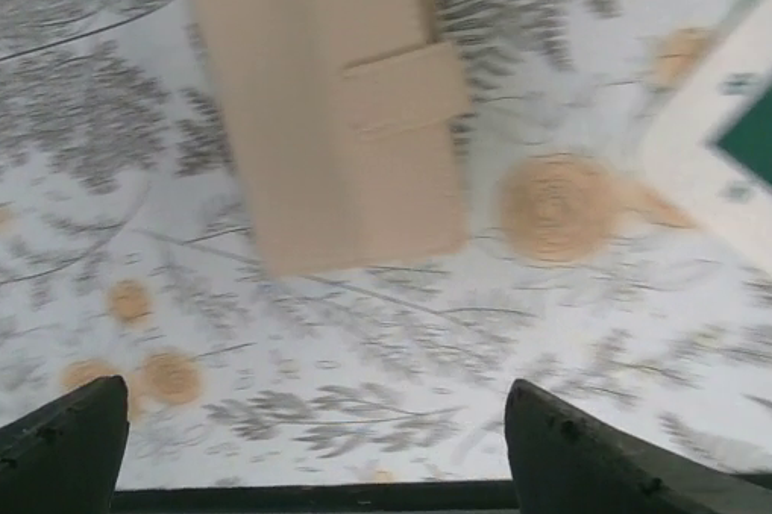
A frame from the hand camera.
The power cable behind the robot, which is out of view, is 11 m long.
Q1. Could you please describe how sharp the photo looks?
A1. The photo looks rather soft and blurry.

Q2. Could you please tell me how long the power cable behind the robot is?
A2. It is 11 m long.

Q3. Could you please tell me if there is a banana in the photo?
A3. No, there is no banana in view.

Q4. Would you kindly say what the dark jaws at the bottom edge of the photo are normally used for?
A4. They are normally used for gripping and holding objects.

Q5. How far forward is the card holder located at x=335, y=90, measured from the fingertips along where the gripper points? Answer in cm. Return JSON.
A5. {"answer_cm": 9.9}

